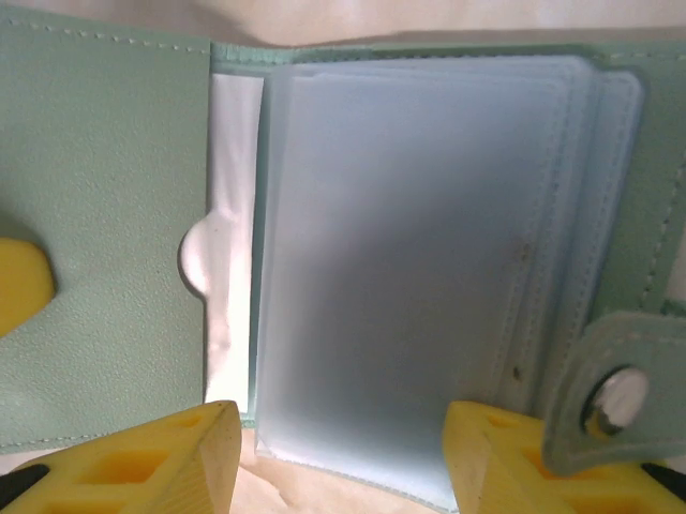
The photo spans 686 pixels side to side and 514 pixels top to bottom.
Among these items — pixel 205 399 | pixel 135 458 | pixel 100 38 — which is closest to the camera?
pixel 135 458

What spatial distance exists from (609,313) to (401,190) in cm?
4.4

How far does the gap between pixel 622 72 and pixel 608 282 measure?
36mm

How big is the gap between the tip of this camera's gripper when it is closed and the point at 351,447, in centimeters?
1.0

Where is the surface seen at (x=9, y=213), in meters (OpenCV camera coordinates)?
(-0.079, -0.011, 0.099)

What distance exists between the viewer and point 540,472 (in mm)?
66

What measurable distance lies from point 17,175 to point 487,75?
10.5 cm

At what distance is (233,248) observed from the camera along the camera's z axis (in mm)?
104

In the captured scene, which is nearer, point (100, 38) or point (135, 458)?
point (135, 458)

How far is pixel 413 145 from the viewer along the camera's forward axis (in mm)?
79

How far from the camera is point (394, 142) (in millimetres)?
80

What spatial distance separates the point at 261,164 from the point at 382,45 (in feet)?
0.119

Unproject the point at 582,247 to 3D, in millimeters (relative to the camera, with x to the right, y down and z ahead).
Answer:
(43, -2, 75)

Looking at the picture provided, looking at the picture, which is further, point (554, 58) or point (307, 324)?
point (307, 324)

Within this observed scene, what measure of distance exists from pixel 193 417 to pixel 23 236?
64 millimetres

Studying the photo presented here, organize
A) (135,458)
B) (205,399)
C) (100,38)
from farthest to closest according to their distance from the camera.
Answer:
(205,399)
(100,38)
(135,458)

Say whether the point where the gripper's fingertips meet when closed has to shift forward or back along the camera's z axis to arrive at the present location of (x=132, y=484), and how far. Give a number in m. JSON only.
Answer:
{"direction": "back", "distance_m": 0.034}

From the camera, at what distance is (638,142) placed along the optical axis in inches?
2.83

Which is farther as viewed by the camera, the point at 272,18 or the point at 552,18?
the point at 272,18

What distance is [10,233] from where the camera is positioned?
0.328 feet

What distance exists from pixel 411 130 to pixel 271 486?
0.113m

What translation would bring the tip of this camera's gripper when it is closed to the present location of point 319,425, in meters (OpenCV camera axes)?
(-0.006, 0.003, 0.006)

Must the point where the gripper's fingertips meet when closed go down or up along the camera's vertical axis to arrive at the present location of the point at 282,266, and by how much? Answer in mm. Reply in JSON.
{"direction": "up", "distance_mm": 34}

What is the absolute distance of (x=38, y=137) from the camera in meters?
0.097

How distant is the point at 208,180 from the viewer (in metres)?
0.102

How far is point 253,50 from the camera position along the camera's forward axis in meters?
0.098

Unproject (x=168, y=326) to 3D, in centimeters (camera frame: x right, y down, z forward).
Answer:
(-4.7, 1.7, 11.3)
